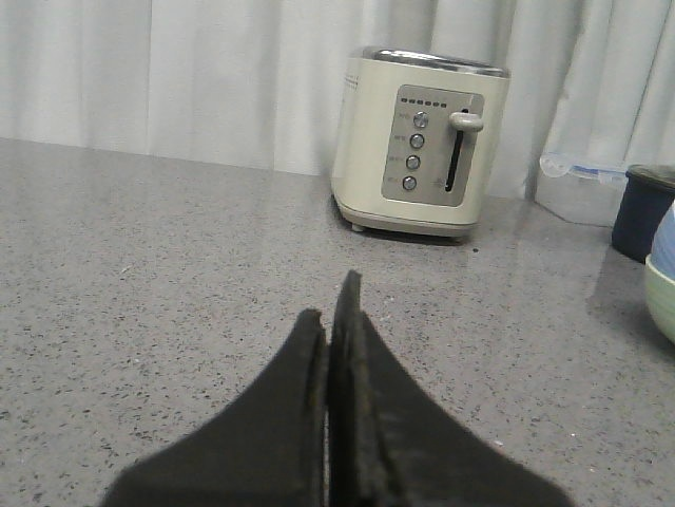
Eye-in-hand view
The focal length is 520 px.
### Is pixel column 96, row 455 nearer to the camera than pixel column 178, row 345, or the other way round? Use a full sentence.
When pixel column 178, row 345 and pixel column 96, row 455 are compared by distance to the camera, the closer is pixel column 96, row 455.

### Tell me: pixel column 597, row 491 or pixel column 258, row 409, which is nearer the camera? Use a full sentence.
Of pixel column 597, row 491 and pixel column 258, row 409, the camera is closer to pixel column 258, row 409.

### Farther one, pixel column 407, row 405 or pixel column 461, row 17? Use a full sentence.
Given pixel column 407, row 405 and pixel column 461, row 17, the farther one from the lens is pixel column 461, row 17.

### Give the depth of pixel column 59, row 349 relative to the camera. Use cm. Use a full sentence.
The range from the camera to pixel column 59, row 349 is 28.3 centimeters.

